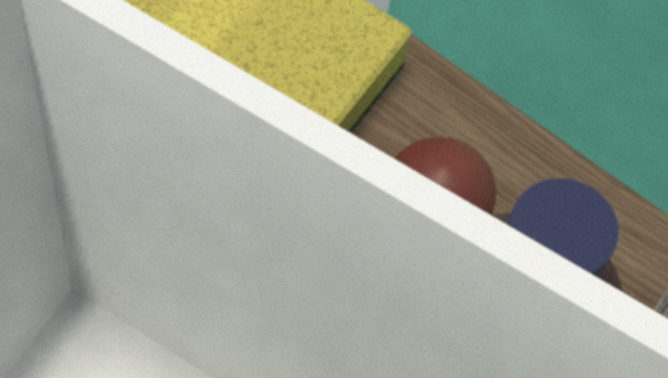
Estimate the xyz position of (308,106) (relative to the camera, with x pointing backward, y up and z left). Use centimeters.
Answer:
(-63.1, 3.2, 1.0)

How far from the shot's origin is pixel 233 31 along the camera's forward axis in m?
0.643

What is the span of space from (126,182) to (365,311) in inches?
3.34

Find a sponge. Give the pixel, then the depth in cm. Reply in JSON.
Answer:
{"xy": [273, 16], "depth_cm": 64.7}

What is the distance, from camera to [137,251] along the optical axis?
543mm

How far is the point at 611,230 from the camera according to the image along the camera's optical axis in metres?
0.463

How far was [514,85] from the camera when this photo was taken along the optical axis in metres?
1.284

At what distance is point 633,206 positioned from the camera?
2.152 feet

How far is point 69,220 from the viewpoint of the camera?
0.558m

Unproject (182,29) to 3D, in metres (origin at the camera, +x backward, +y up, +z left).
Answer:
(-0.642, 0.062, 0.059)

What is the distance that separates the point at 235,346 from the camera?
22.22 inches

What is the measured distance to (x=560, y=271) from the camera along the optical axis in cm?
39.9
